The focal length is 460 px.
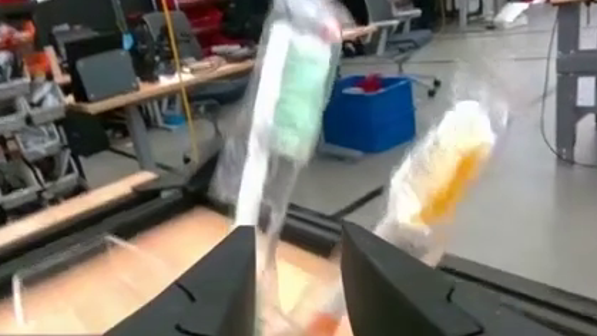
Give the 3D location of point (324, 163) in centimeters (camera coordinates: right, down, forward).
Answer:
(15.1, -3.3, 295.1)

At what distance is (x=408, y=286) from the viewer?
0.076 m

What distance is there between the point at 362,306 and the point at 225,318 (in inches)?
1.44

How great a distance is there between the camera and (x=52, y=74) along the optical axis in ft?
5.915

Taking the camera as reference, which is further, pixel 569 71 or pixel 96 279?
pixel 569 71

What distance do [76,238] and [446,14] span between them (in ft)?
20.594

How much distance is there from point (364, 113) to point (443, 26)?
374.2cm

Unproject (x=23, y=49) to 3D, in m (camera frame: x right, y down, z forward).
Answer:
(-1.081, -0.468, 1.697)

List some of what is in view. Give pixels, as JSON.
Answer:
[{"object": "green wrapped toothbrush", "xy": [292, 91]}]

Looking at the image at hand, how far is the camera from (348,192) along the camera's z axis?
8.081 ft

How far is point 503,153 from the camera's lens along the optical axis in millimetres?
2686

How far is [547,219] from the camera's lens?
1.974 m

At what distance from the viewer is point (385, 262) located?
0.280 ft

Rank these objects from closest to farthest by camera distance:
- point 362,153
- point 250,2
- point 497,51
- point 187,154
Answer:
point 362,153
point 187,154
point 250,2
point 497,51

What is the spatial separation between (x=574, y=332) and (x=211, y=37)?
14.728 feet

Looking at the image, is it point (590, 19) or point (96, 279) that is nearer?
point (96, 279)

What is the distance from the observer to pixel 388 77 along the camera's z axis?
3154 millimetres

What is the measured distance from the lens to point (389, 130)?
116.41 inches
